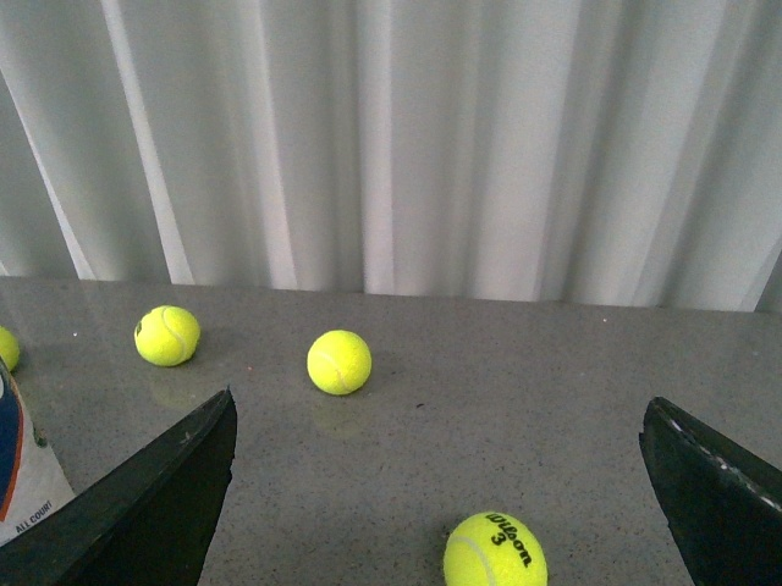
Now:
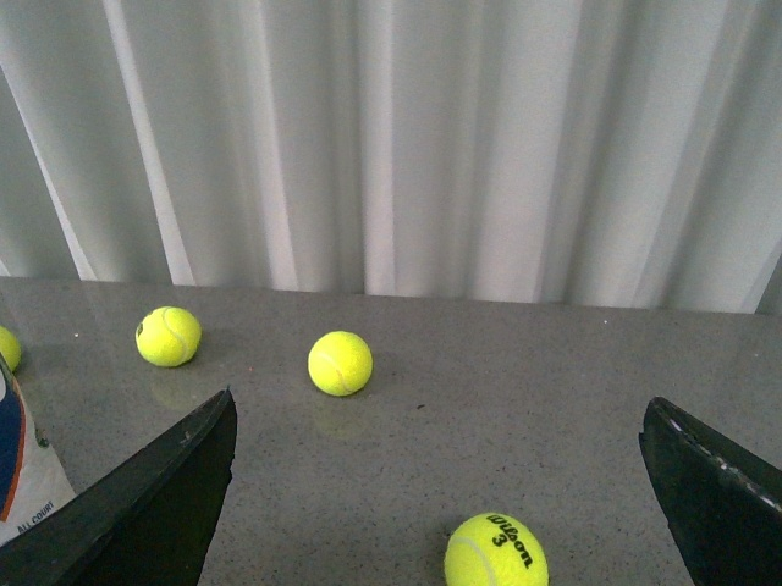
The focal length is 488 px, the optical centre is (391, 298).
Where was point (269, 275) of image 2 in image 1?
[268, 274]
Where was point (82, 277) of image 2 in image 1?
[81, 277]
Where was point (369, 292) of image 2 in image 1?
[368, 291]
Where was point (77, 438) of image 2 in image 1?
[76, 438]
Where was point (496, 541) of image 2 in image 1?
[495, 540]
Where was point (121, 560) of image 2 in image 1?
on the gripper
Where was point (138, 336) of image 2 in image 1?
[137, 335]
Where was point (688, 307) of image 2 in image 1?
[687, 305]
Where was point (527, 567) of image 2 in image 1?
[526, 565]
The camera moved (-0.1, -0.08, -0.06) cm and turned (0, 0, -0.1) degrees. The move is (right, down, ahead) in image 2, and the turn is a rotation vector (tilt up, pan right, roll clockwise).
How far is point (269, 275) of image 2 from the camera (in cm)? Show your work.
Match in image 1: (268, 274)
Lens distortion: small
Without the rotation = (268, 274) rotated by (0, 0, 0.1) degrees = (268, 274)
Parallax in x = 268 - 269 = -1 px, too small to triangulate
Depth by eye ≈ 75.4 cm
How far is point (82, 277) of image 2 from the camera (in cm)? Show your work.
Match in image 1: (81, 277)
Lens distortion: small
Without the rotation = (81, 277) rotated by (0, 0, 0.1) degrees = (81, 276)
Parallax in x = 81 - 82 = -1 px, too small to triangulate
Depth by eye ≈ 76.5 cm
